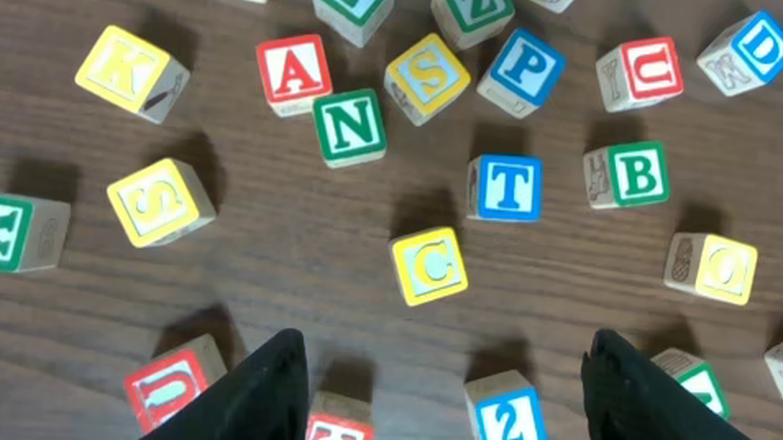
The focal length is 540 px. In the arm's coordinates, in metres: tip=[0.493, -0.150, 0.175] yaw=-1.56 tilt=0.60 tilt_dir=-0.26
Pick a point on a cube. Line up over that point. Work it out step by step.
Cube: pixel (5, 229)
Where the gripper would land: (377, 282)
Gap right in the picture: about -0.156 m
Gap up in the picture: about 0.026 m
Picture right, in the arm's axes = (cos(yaw), sin(yaw)) = (cos(-1.56), sin(-1.56)) = (0.011, -1.000)
Picture up, in the arm's axes = (-sin(yaw), cos(yaw)) = (1.000, 0.011)
Move = gap right * picture right + gap up * picture up = -0.156 * (0.011, -1.000) + 0.026 * (1.000, 0.011) = (0.024, 0.156) m
Goal = tip + move = (0.493, -0.150) + (0.024, 0.156) = (0.517, 0.006) m
Distance to move = sqrt(0.024^2 + 0.156^2) = 0.158 m
Lined up before moving (within 0.02 m)? 0.158 >= 0.02, so no
